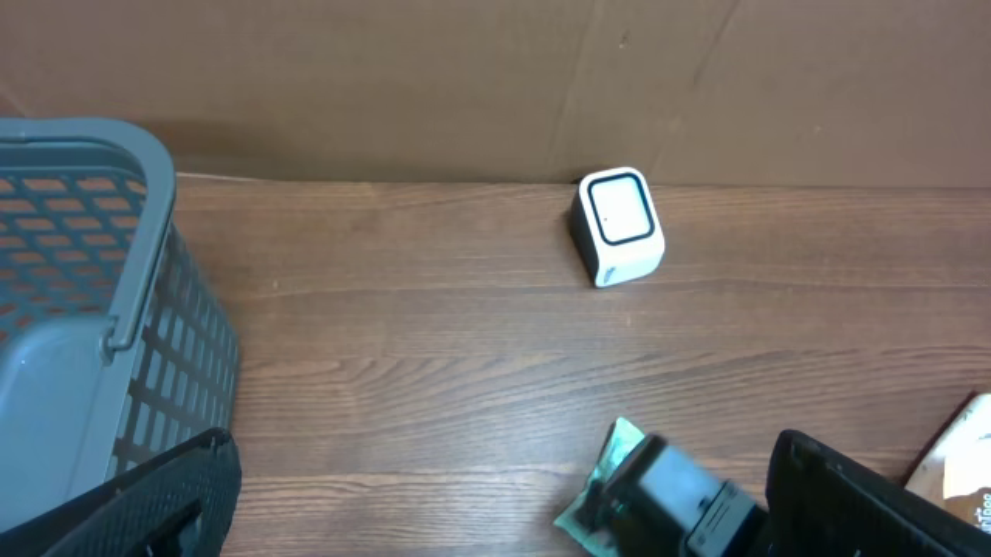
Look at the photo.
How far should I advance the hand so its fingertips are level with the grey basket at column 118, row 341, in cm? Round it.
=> 17 centimetres
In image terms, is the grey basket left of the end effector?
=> yes
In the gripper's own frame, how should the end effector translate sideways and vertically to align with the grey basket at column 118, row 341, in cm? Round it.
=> 22 centimetres left / 9 centimetres down
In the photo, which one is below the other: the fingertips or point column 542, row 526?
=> point column 542, row 526
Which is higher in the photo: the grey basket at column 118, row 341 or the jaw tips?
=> the grey basket at column 118, row 341
